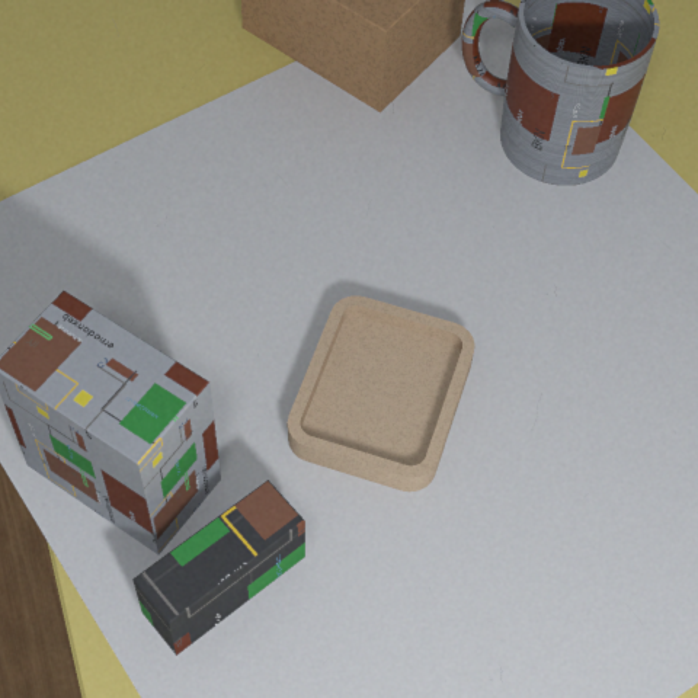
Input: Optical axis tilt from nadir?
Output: approximately 32 deg
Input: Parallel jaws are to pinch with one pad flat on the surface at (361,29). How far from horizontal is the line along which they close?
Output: approximately 0 deg
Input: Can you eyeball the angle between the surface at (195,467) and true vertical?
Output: approximately 0 deg
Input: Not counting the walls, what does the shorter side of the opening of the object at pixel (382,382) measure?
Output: approximately 6.6 cm
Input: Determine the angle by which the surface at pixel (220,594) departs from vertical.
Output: approximately 1 deg
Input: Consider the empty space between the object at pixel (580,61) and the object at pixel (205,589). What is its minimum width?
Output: approximately 26.1 cm
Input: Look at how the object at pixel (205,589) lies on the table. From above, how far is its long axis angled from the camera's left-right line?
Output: approximately 40 deg
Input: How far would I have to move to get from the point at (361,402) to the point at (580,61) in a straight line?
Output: approximately 25.4 cm
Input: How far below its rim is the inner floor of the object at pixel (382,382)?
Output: approximately 1.0 cm
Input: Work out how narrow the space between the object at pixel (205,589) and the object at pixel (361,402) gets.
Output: approximately 3.6 cm
